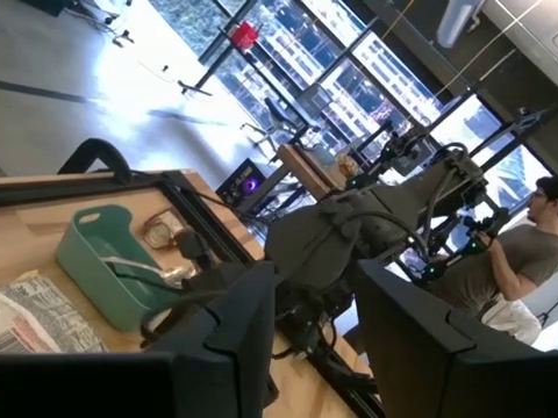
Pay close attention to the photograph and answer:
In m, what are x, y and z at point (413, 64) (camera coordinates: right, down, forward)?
(1.419, -1.529, 3.948)

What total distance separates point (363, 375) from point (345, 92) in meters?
3.720

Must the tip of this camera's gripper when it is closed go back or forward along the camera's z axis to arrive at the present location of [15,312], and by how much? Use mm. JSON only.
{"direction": "forward", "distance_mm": 211}

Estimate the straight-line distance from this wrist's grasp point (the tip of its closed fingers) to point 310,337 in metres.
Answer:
0.617

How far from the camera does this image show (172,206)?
72.1 centimetres

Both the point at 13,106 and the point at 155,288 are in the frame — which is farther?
the point at 13,106

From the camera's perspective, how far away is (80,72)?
280.8 centimetres

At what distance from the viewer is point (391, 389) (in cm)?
7.9

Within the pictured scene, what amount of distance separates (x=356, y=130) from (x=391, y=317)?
13.476ft

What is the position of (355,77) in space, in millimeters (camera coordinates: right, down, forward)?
(807, -1397, 3980)

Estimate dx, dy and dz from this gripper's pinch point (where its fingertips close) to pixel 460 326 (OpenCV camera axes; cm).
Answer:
(2.0, 0.1, -4.4)

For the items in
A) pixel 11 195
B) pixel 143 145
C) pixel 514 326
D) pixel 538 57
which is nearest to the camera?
pixel 11 195

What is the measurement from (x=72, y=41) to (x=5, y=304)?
3.462 meters

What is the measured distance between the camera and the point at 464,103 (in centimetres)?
383.1

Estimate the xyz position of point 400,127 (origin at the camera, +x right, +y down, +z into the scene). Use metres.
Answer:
(1.270, -0.856, 3.916)

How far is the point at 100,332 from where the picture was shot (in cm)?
41.8

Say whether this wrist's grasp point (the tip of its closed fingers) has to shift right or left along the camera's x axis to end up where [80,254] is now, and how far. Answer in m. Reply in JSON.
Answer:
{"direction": "left", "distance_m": 0.232}

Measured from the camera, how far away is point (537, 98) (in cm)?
368.1

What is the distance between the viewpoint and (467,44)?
3796 mm

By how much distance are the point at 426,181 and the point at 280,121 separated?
12.628 ft

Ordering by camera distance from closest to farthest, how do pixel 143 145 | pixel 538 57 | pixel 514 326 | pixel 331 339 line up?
pixel 331 339 < pixel 143 145 < pixel 514 326 < pixel 538 57

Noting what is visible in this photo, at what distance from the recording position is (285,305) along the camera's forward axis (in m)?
0.354

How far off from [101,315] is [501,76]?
438.9cm

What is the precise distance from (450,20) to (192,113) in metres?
2.560

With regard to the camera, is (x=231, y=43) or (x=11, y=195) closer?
(x=11, y=195)

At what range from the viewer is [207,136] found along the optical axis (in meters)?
3.822
